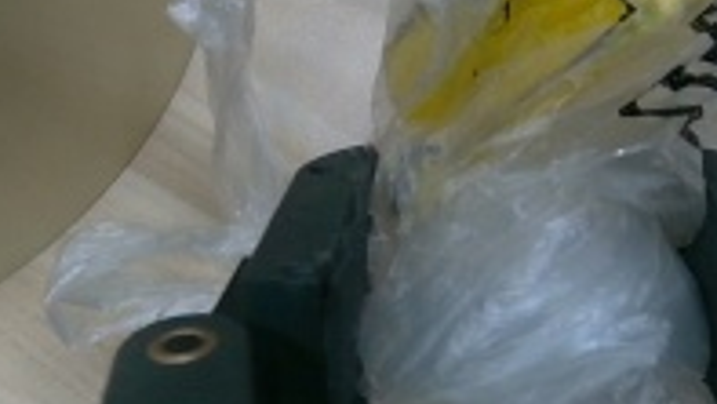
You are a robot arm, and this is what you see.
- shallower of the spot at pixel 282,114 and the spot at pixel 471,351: the spot at pixel 471,351
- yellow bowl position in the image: not in frame
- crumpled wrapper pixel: 562,81
